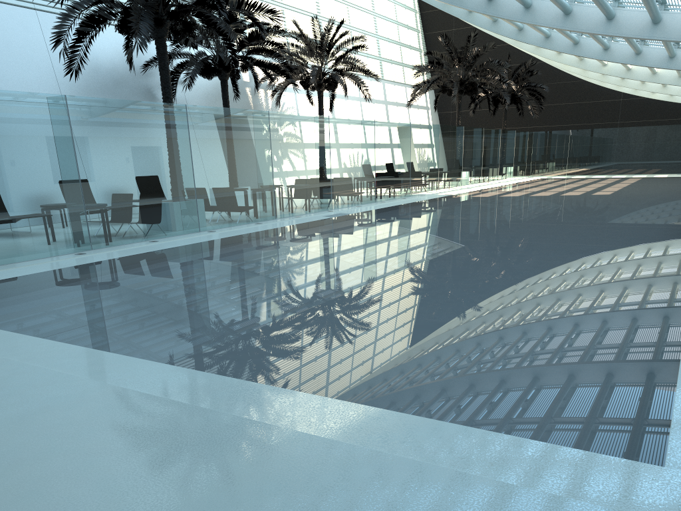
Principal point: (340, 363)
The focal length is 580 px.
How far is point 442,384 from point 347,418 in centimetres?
86

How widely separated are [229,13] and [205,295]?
7775 mm

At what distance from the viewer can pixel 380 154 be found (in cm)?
1970

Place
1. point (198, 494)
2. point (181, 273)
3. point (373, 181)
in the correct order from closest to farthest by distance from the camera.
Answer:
point (198, 494), point (181, 273), point (373, 181)

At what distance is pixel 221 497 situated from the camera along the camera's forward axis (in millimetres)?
2698

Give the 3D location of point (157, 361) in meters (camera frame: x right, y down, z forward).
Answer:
(-1.49, -0.01, 4.73)

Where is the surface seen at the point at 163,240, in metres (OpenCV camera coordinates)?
(-3.64, -2.52, 11.89)

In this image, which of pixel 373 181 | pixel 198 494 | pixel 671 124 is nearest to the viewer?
pixel 198 494

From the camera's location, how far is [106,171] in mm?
10840

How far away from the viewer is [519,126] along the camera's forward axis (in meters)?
37.5

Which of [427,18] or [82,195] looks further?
[427,18]

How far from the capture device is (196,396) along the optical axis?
394 cm

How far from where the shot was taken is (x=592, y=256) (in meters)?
8.76

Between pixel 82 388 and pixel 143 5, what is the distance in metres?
10.6

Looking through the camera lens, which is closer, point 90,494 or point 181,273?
point 90,494

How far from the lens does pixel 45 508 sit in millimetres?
2658

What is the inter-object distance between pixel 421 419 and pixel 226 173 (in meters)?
11.5

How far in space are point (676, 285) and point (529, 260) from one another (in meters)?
2.23

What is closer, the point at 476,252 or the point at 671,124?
the point at 476,252

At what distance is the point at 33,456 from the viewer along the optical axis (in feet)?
10.3

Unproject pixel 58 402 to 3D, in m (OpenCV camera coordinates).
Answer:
(-1.87, 0.26, 3.86)

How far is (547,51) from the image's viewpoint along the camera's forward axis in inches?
960

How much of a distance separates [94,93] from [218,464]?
1845 cm
